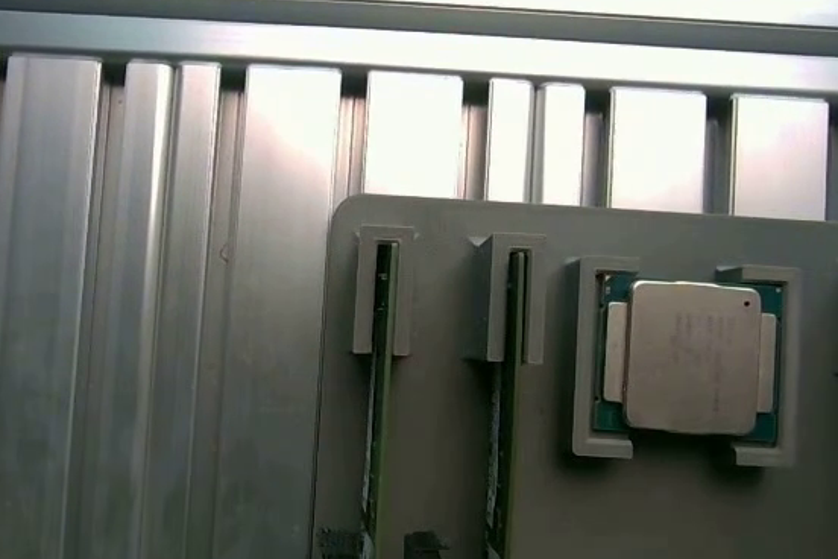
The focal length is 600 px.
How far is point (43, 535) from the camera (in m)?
0.19
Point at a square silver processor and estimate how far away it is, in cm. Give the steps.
Location: (694, 331)
Edges: (690, 433), (696, 283)
Apparent span = √((696 - 690)² + (433 - 283)²) = 150 px
True span ≈ 4.3 cm
Depth = focal length × true span / apparent span = 600 × 4.3 / 150 = 17.2 cm
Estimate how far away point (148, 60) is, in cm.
19.8
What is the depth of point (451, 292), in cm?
18.5
